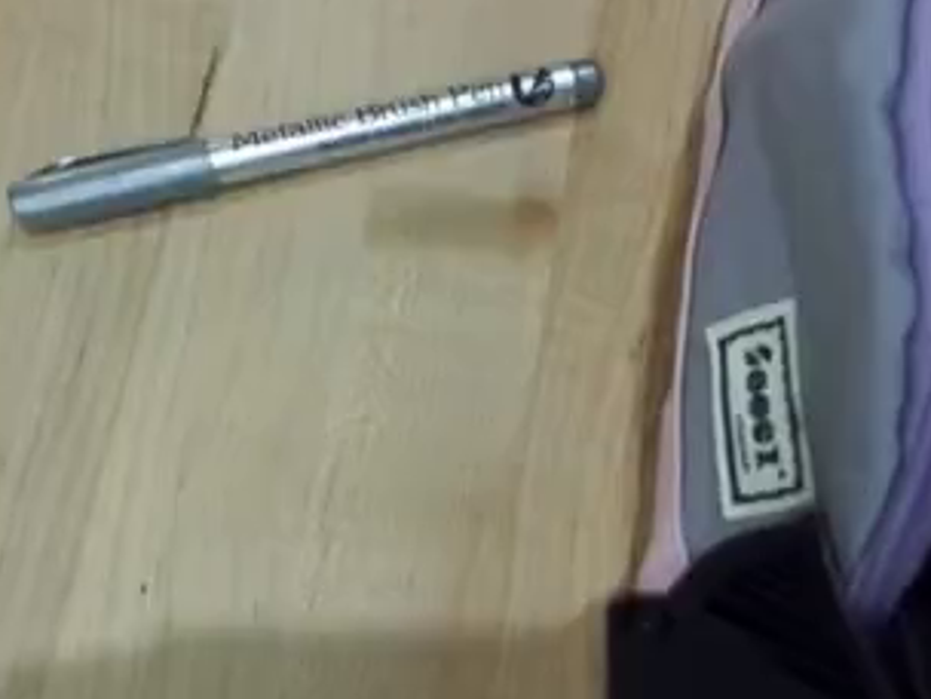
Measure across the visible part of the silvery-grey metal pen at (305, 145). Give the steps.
Physical size ~ 14.2 cm
Edge pixels: (10, 204), (601, 86)
Size in pixels = sqrt((601 - 10)**2 + (204 - 86)**2) = 603 px
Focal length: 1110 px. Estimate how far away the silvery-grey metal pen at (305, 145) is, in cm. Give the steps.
Depth = focal length * physical size / size in pixels = 1110 * 14.2 / 603 = 26.1 cm
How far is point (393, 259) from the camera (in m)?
0.270
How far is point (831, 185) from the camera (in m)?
0.193
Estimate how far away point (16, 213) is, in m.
0.253
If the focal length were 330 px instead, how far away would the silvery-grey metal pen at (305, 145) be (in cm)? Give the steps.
Depth = focal length * physical size / size in pixels = 330 * 14.2 / 603 = 7.8 cm
